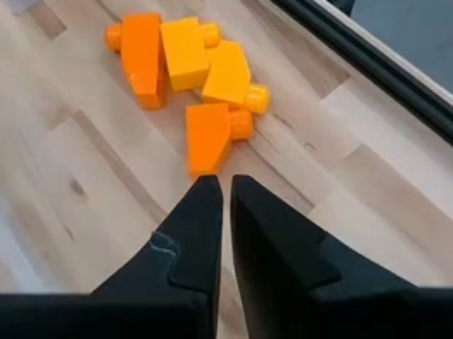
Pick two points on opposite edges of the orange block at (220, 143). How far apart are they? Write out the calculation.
Physical span ≈ 5.5 cm
Edge pixels: (220, 104), (220, 166)
Span in the image = 166 − 104 = 62 px
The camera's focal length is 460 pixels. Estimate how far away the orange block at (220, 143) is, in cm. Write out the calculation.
Distance = focal length × physical span / span in the image = 460 × 5.5 / 62 = 40.8 cm
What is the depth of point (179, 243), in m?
0.07
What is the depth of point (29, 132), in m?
0.46
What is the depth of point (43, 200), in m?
0.42
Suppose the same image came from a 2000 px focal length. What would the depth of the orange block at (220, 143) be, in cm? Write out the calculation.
Distance = focal length × physical span / span in the image = 2000 × 5.5 / 62 = 177.4 cm
